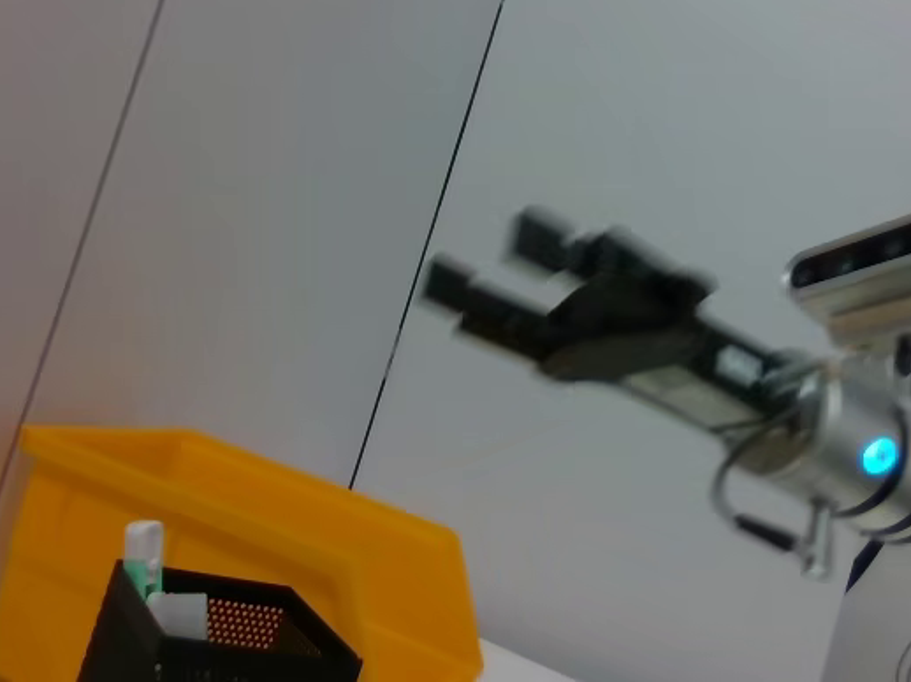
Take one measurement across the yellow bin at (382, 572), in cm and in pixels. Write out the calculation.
Real size ≈ 22.4 cm
Edge pixels: (11, 554), (461, 554)
Size in the image = 461 - 11 = 450 px
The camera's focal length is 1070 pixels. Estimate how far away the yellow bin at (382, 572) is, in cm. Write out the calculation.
Depth = focal length · real size / size in the image = 1070 · 22.4 / 450 = 53.3 cm
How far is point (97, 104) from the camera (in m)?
0.552
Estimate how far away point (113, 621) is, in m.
0.373
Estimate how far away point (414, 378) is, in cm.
93.9
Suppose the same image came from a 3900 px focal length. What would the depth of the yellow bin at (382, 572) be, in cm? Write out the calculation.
Depth = focal length · real size / size in the image = 3900 · 22.4 / 450 = 194.1 cm
